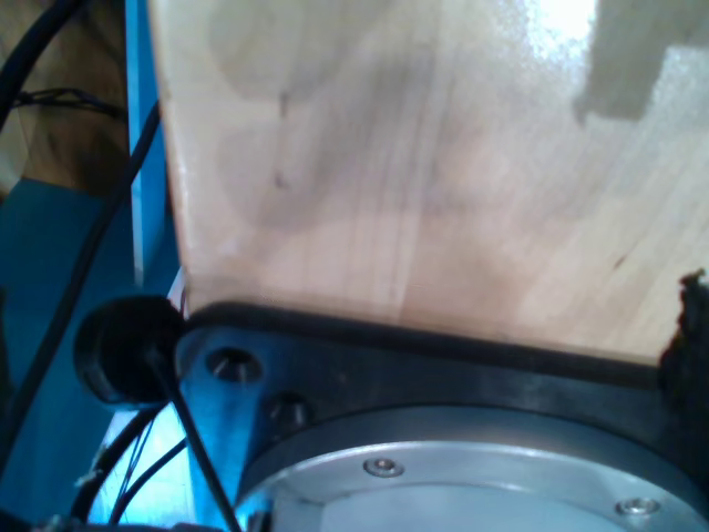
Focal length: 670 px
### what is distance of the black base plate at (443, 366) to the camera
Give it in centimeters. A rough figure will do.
13 centimeters.

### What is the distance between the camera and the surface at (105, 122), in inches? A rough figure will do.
It's 46 inches away.

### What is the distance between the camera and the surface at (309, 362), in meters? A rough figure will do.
The depth is 0.14 meters.

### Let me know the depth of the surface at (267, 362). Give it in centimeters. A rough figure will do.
It's roughly 14 centimeters from the lens.

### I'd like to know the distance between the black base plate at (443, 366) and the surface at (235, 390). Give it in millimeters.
It's about 46 millimeters.

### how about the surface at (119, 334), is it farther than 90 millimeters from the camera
yes

